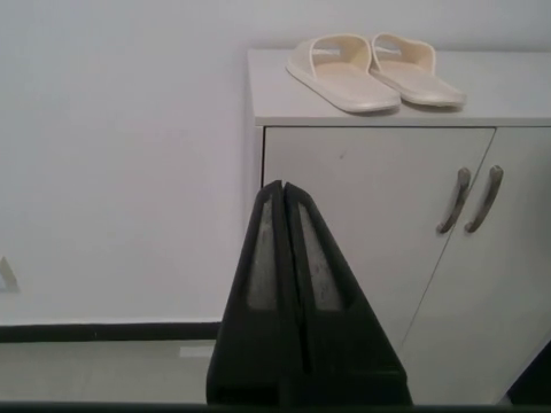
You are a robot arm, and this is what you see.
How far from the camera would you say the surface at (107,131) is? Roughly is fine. 72 cm
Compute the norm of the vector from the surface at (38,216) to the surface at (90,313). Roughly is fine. 34 cm
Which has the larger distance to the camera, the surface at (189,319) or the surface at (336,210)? the surface at (189,319)
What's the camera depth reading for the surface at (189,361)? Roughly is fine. 104 cm
